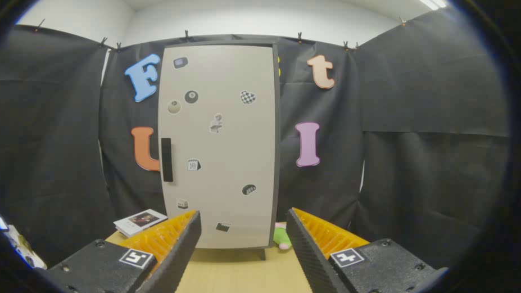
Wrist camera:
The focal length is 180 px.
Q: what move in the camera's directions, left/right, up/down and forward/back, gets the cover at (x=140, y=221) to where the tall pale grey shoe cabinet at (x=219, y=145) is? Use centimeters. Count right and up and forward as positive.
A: (43.9, 44.9, -17.7)
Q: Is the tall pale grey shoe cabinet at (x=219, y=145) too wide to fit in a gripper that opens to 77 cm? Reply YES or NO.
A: NO
